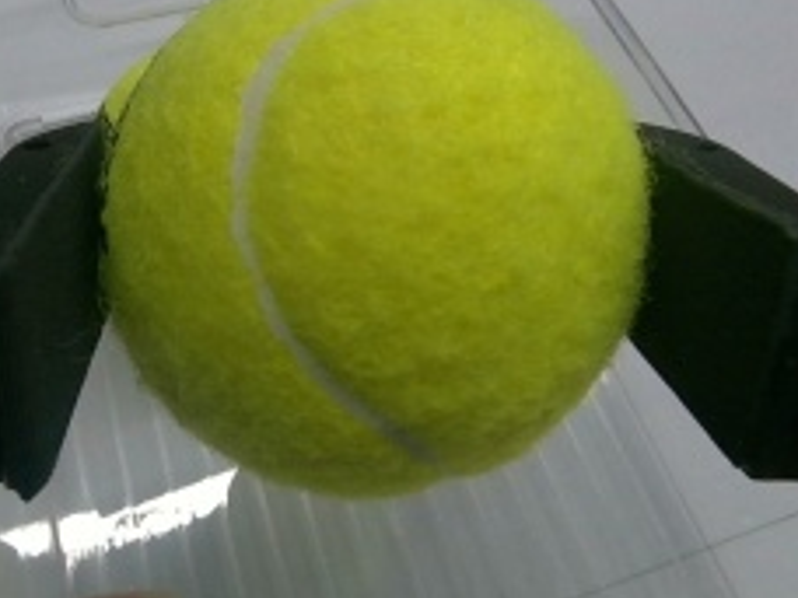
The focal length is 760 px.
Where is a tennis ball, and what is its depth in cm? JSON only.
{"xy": [369, 271], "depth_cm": 8.0}
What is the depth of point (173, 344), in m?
0.090
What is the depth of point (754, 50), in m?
0.274
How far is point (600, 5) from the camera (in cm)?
17.6
